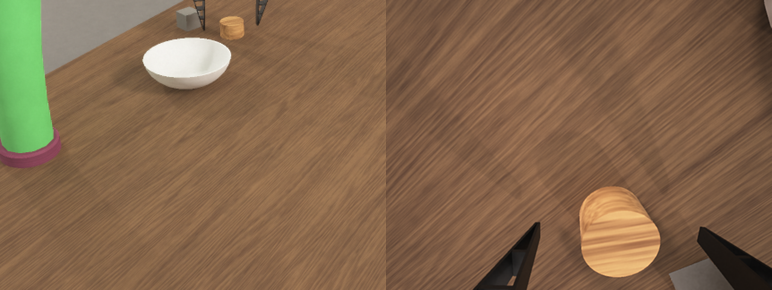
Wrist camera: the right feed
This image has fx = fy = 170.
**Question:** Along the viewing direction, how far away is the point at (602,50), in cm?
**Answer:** I'd say 10.1 cm.

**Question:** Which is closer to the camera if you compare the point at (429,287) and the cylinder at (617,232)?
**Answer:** The cylinder at (617,232) is the nearer one.

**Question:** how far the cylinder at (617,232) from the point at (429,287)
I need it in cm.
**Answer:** Straight line: 15.9 cm.

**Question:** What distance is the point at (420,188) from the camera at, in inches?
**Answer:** Looks like 4.6 in.

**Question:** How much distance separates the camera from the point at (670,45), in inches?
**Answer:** Depth: 4.0 in.

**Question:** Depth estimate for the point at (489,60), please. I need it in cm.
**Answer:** Its depth is about 10.0 cm.

